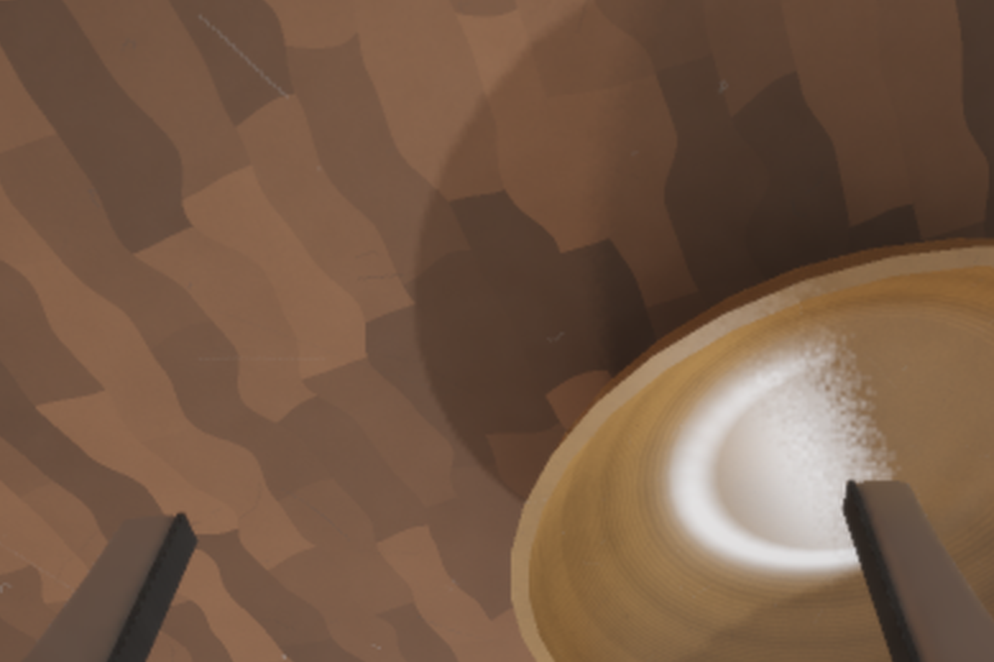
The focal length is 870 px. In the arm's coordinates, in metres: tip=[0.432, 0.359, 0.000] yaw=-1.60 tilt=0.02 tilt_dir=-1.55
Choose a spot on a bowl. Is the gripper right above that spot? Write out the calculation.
Bowl: pixel (951, 389)
Spot straight below the gripper: (528, 270)
Error right in the image ≈ 0.076 m
Error up in the image ≈ -0.029 m
Image right, in the arm's axes = (cos(yaw), sin(yaw)) = (cos(-1.60), sin(-1.60)) = (-0.029, -1.000)
Image up, in the arm's axes = (-sin(yaw), cos(yaw)) = (1.000, -0.029)
Move = error right × image right + error up × image up = 0.076 × (-0.029, -1.000) + (-0.029) × (1.000, -0.029) = (-0.031, -0.075) m
Target = tip + move = (0.432, 0.359) + (-0.031, -0.075) = (0.401, 0.284) m
Distance to move = √((-0.031)² + (-0.075)²) = 0.081 m
Lined up (within 0.02 m)? 0.081 ≥ 0.02, so no
